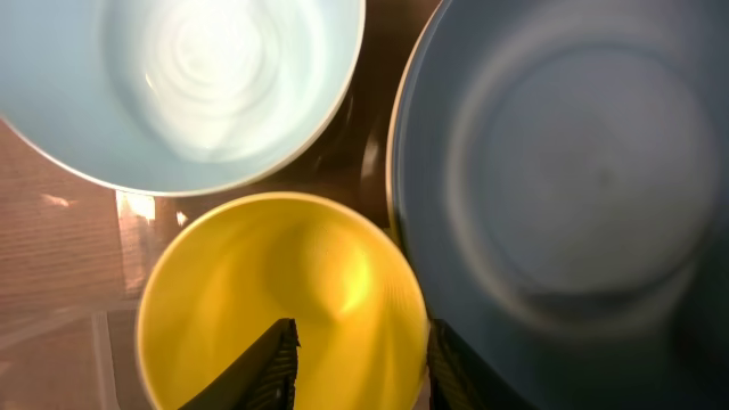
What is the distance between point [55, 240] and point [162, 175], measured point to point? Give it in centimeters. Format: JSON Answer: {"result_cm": 9.6}
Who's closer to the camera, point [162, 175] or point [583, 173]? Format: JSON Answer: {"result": "point [162, 175]"}
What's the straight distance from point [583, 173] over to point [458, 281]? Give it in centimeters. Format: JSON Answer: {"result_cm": 7.9}
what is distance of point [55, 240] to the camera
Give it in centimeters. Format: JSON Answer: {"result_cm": 17.9}
